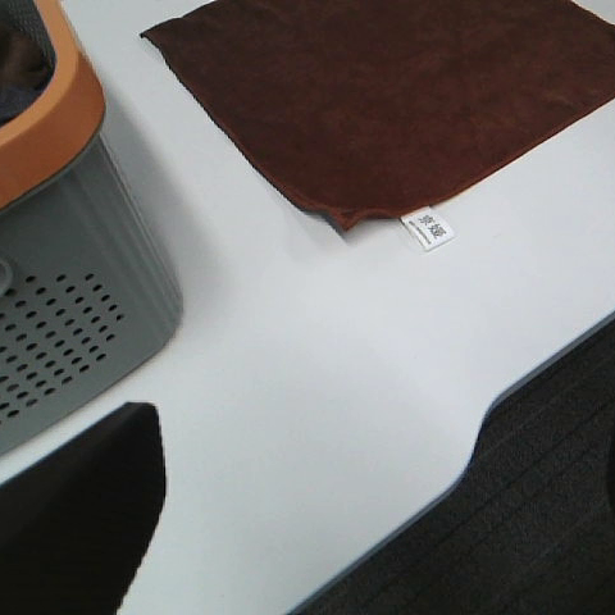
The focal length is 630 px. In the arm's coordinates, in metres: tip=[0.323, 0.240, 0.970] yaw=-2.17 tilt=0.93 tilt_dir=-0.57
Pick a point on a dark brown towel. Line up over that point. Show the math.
Dark brown towel: pixel (372, 108)
Where the gripper would land: (392, 595)
Gap right in the image ~ -0.015 m
Gap up in the image ~ 0.361 m
Image right, in the arm's axes = (cos(yaw), sin(yaw)) = (cos(-2.17), sin(-2.17)) = (-0.564, -0.826)
Image up, in the arm's axes = (-sin(yaw), cos(yaw)) = (0.826, -0.564)
Move = gap right * image right + gap up * image up = -0.015 * (-0.564, -0.826) + 0.361 * (0.826, -0.564) = (0.307, -0.191) m
New position = tip + move = (0.323, 0.240) + (0.307, -0.191) = (0.630, 0.049) m
Distance to move = sqrt(0.307**2 + (-0.191)**2) = 0.362 m
Lined up already (within 0.02 m)? 0.362 >= 0.02, so no
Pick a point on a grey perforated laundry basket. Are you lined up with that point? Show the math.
Grey perforated laundry basket: pixel (78, 297)
Where the gripper would land: (392, 595)
Gap right in the image ~ -0.158 m
Gap up in the image ~ 0.126 m
Image right, in the arm's axes = (cos(yaw), sin(yaw)) = (cos(-2.17), sin(-2.17)) = (-0.564, -0.826)
Image up, in the arm's axes = (-sin(yaw), cos(yaw)) = (0.826, -0.564)
Move = gap right * image right + gap up * image up = -0.158 * (-0.564, -0.826) + 0.126 * (0.826, -0.564) = (0.193, 0.059) m
New position = tip + move = (0.323, 0.240) + (0.193, 0.059) = (0.516, 0.299) m
Distance to move = sqrt(0.193**2 + 0.059**2) = 0.202 m
Lined up (within 0.02 m)? 0.202 >= 0.02, so no
